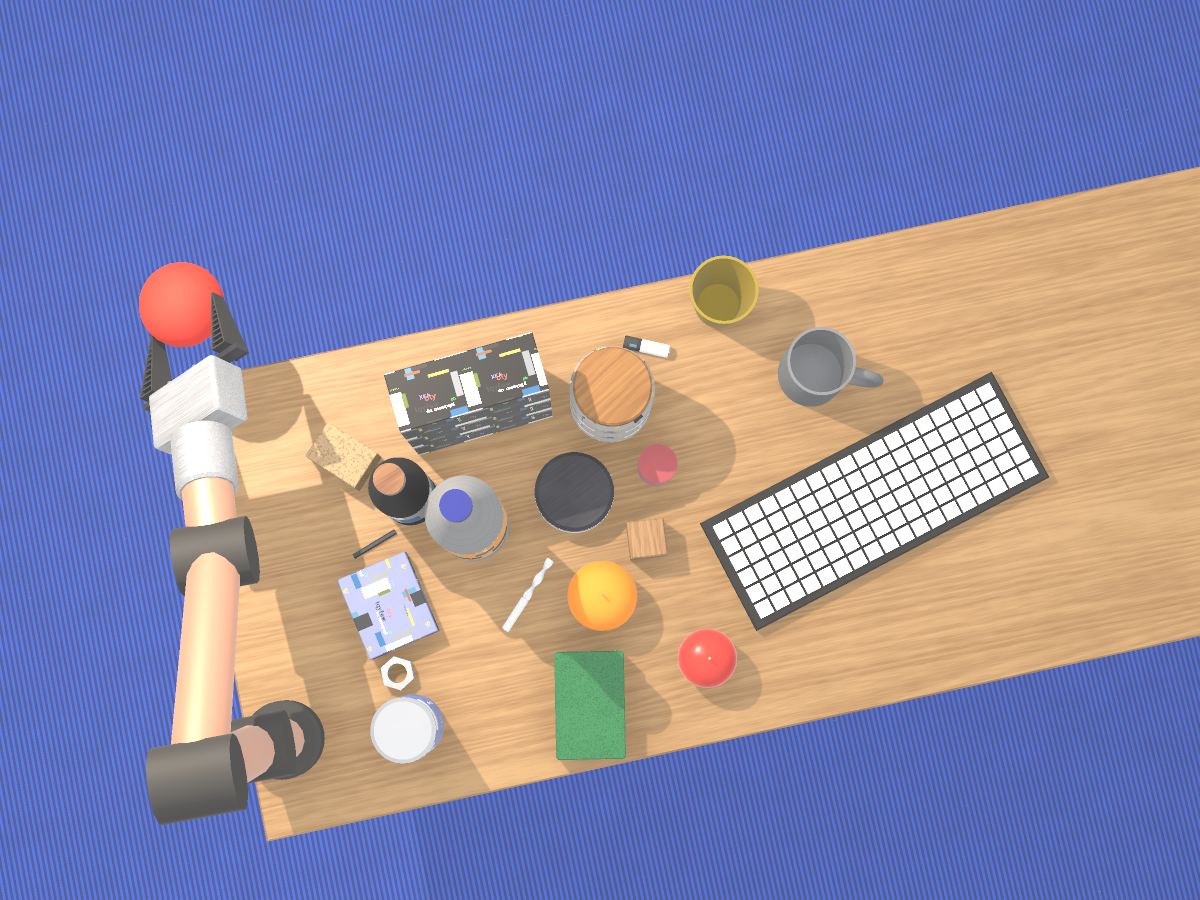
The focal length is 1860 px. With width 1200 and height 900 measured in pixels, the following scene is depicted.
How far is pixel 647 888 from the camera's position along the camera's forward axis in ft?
9.424

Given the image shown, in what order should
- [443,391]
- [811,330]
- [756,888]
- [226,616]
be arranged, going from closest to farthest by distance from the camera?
[226,616] < [443,391] < [811,330] < [756,888]

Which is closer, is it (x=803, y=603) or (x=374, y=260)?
(x=803, y=603)

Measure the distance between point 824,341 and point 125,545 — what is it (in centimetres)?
137.4

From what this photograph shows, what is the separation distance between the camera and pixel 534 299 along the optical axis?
296.8cm

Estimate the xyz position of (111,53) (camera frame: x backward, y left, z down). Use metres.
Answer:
(-3.003, 0.789, -0.640)

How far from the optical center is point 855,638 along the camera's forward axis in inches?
78.71

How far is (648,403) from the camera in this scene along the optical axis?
75.01 inches

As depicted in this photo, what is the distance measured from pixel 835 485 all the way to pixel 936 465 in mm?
112

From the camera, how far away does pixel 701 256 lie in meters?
2.978

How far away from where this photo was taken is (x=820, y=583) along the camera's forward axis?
6.533 ft

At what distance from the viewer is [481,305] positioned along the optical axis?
296.6 centimetres

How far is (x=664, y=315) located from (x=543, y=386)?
27.3 centimetres

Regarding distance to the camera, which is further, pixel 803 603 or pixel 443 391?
pixel 803 603

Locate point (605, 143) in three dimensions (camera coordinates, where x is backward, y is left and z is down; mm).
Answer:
(-2996, -9, -494)

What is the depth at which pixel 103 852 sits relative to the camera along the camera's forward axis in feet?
9.413

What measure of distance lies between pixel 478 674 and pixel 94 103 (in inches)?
57.20

